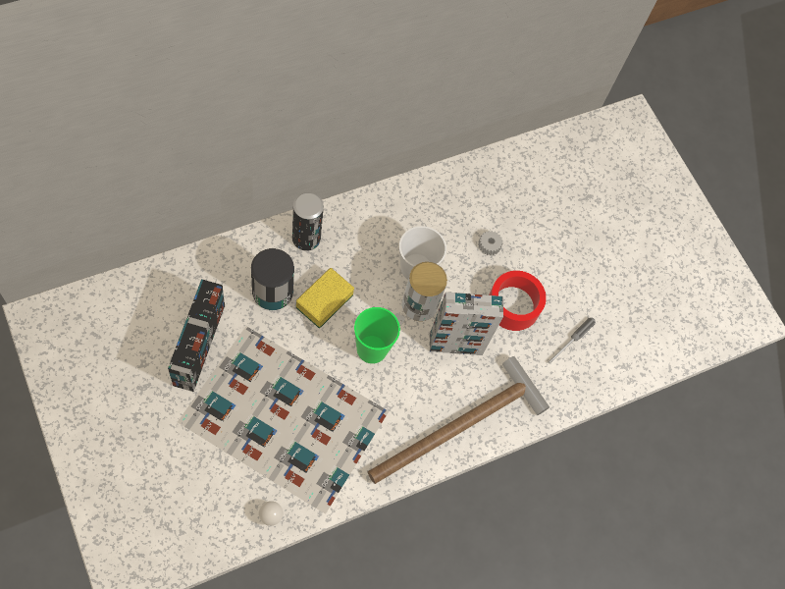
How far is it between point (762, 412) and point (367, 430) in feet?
4.17

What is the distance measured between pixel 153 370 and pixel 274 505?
324 millimetres

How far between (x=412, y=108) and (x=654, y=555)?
47.75 inches

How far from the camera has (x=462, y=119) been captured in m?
2.05

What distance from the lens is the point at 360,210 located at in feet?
6.24

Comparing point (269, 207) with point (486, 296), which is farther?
point (269, 207)

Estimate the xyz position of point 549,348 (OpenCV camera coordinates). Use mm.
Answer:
(286, 100, 1829)

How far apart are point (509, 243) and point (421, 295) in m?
0.28

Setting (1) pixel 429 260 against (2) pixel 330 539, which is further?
(2) pixel 330 539

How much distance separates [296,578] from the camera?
224.9cm

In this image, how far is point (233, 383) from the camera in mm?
1739

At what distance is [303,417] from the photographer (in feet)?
5.67

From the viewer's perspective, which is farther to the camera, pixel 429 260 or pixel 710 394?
pixel 710 394

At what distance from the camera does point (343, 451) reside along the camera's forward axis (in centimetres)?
171.2

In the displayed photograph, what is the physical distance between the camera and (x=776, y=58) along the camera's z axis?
3.00m

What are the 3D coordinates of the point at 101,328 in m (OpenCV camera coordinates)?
(-0.510, 0.059, 1.754)

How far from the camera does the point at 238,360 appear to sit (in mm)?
1756

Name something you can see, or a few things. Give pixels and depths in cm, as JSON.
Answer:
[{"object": "ball", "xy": [271, 513], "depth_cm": 161.7}]
